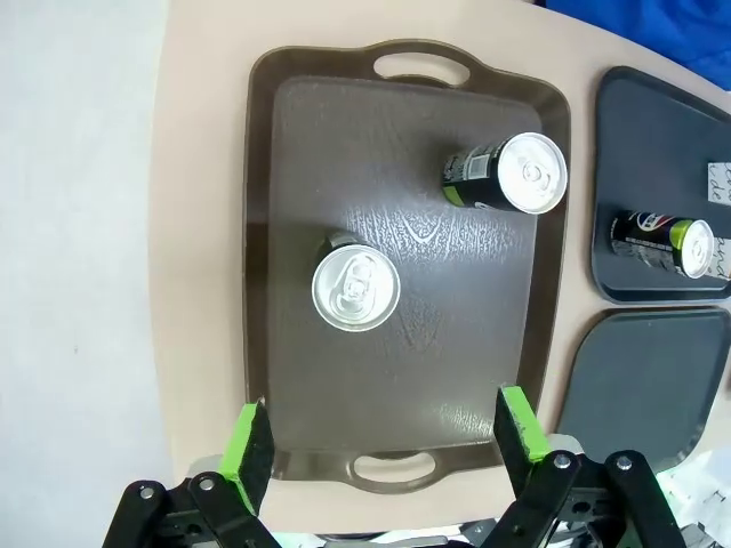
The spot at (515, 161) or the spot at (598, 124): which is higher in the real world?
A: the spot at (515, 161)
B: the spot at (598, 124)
A
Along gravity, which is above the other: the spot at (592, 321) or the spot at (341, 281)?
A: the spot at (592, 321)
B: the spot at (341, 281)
B
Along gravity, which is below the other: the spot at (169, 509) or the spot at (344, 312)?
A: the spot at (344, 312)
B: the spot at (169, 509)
A
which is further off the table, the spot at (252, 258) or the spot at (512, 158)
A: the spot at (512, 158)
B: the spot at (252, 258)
A
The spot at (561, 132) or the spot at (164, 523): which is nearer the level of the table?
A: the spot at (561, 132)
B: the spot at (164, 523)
A
